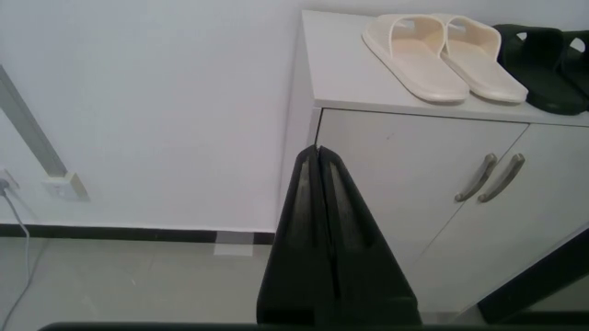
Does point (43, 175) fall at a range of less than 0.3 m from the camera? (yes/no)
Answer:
No.
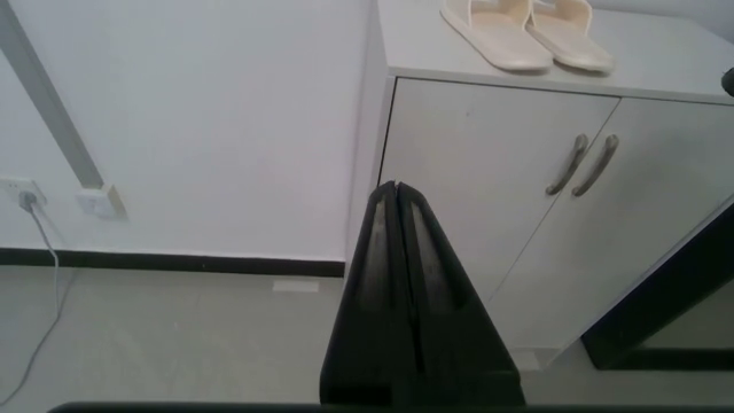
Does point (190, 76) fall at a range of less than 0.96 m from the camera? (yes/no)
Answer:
Yes.
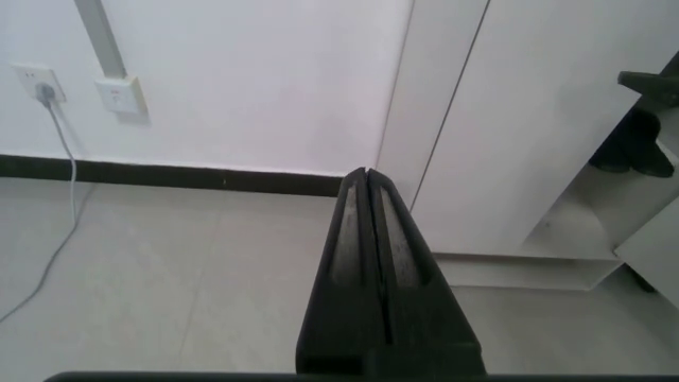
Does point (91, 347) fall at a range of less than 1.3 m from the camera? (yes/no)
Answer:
Yes.
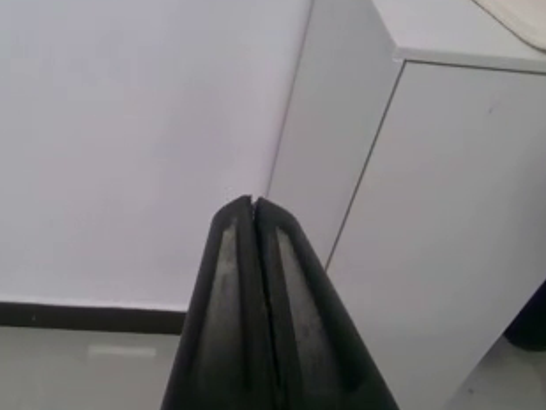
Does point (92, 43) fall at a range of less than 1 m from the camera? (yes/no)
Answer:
Yes.
